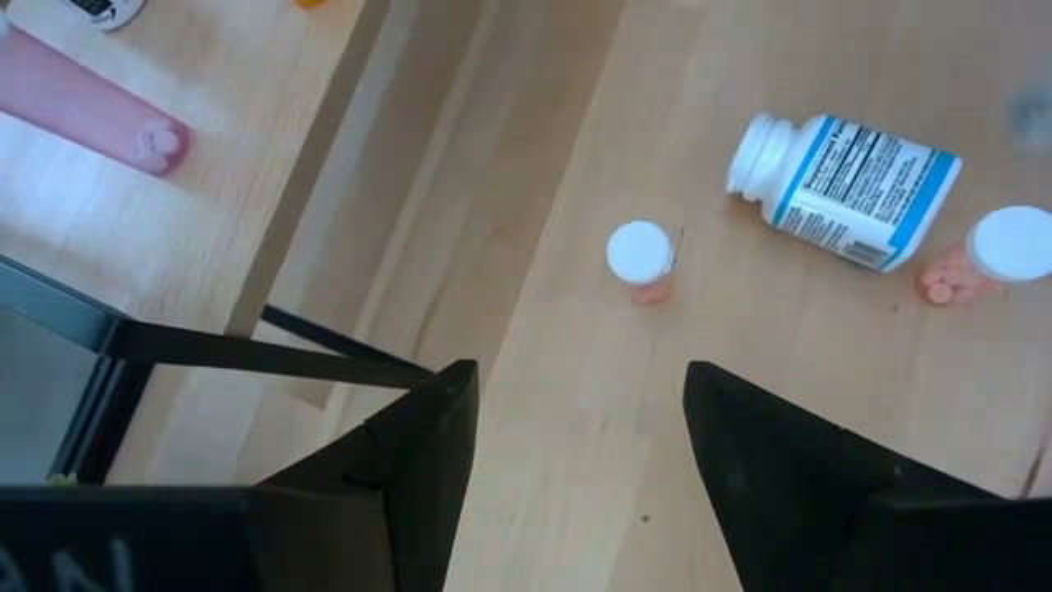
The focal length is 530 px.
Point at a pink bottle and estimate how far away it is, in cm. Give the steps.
Location: (56, 96)
Edge pixels: (61, 136), (98, 75)
Size in the image = sqrt((98 - 61)**2 + (136 - 75)**2) = 71 px
Real size ~ 2.3 cm
Depth = focal length * real size / size in the image = 530 * 2.3 / 71 = 17.2 cm
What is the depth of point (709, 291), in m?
0.268
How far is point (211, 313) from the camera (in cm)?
17.2
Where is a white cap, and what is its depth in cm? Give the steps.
Location: (641, 257)
Edge pixels: (607, 253), (673, 253)
Size in the image = 673 - 607 = 66 px
Real size ~ 2.7 cm
Depth = focal length * real size / size in the image = 530 * 2.7 / 66 = 21.7 cm
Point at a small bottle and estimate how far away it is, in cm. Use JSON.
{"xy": [1003, 255], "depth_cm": 18.1}
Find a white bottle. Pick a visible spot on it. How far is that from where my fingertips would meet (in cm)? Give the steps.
Where the fingertips would meet: at (580, 394), depth ~ 11.0 cm
White bottle: at (848, 186), depth ~ 22.2 cm
Ahead = object depth - fingertip depth = 22.2 - 11.0 = 11.2 cm
Right of the fingertips ~ 12.3 cm
Down from the fingertips ~ -6.7 cm
Distance = sqrt(ahead**2 + right**2 + down**2) = sqrt(11.2**2 + 12.3**2 + (-6.7)**2) = 17.9 cm
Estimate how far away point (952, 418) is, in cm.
22.6
